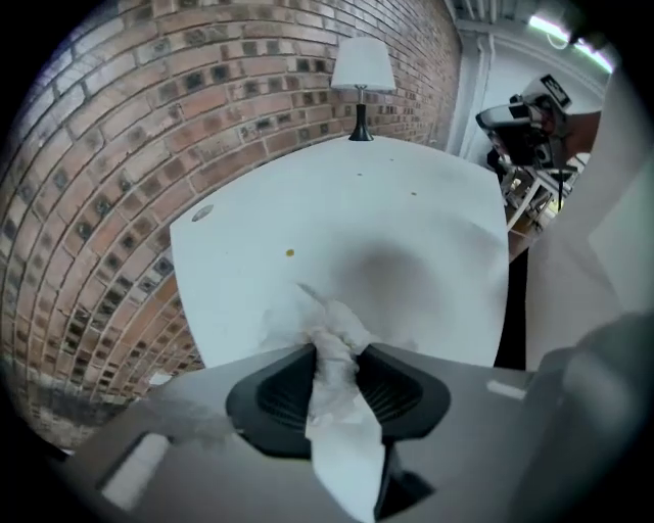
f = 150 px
In camera coordinates, point (459,250) has a depth of 0.161 meters.
In this image, the depth of point (405,130) is roughly 0.855 meters.
Point (408,270) sits 0.153 meters from the camera.
The image puts point (327,285) at a depth of 0.152 meters.
In this image, the depth of point (463,229) is roughly 0.180 meters.
The estimated depth of point (190,215) from the camera is 0.287 meters.
The depth of point (334,143) is 0.472 meters.
